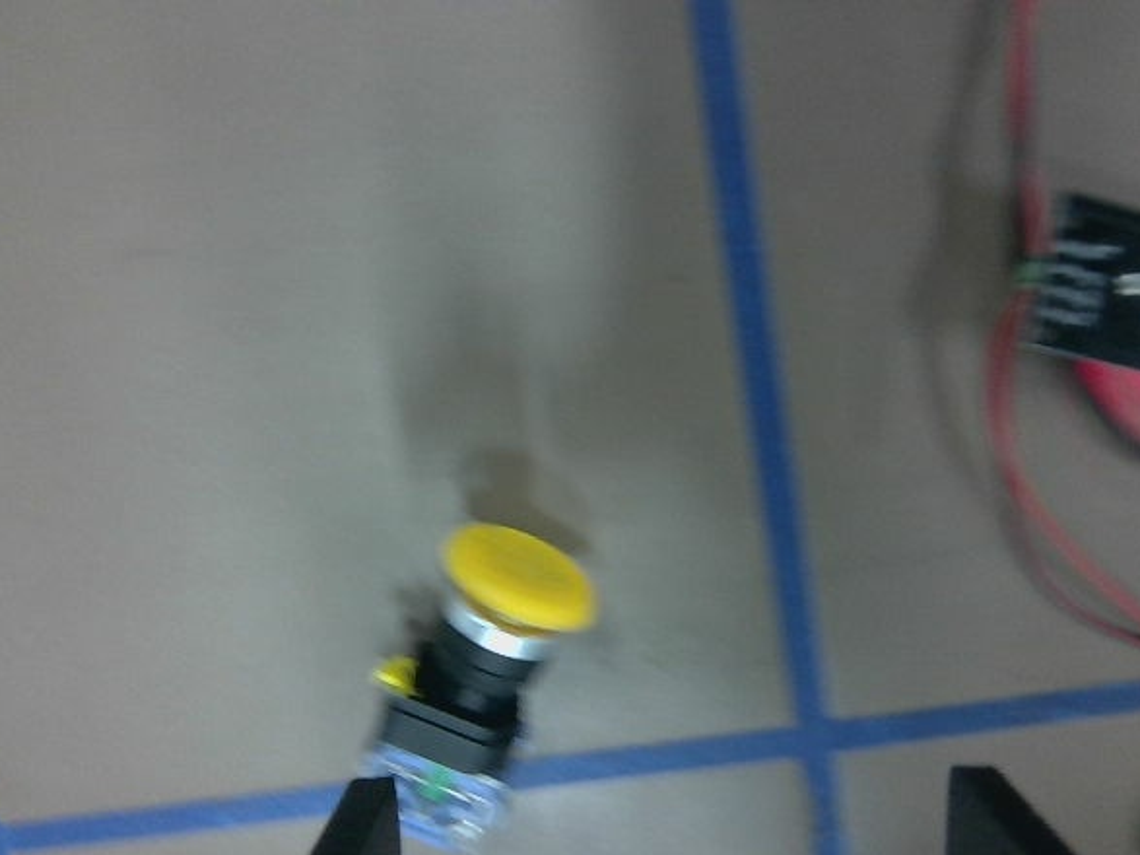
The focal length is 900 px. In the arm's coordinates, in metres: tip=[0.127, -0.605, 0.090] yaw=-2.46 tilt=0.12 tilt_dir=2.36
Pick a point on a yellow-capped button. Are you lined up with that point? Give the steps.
Yellow-capped button: at (505, 572)
Spot straight below the gripper: (636, 592)
Gap right in the image: about -0.035 m
Gap up in the image: about 0.014 m
Image right, in the arm's axes = (cos(yaw), sin(yaw)) = (cos(-2.46), sin(-2.46)) = (-0.777, -0.630)
Image up, in the arm's axes = (-sin(yaw), cos(yaw)) = (0.630, -0.777)
Move = gap right * image right + gap up * image up = -0.035 * (-0.777, -0.630) + 0.014 * (0.630, -0.777) = (0.036, 0.011) m
New position = tip + move = (0.127, -0.605) + (0.036, 0.011) = (0.163, -0.594) m
Length of the move = sqrt(0.036^2 + 0.011^2) = 0.038 m
Lined up (within 0.02 m)? 0.038 >= 0.02, so no
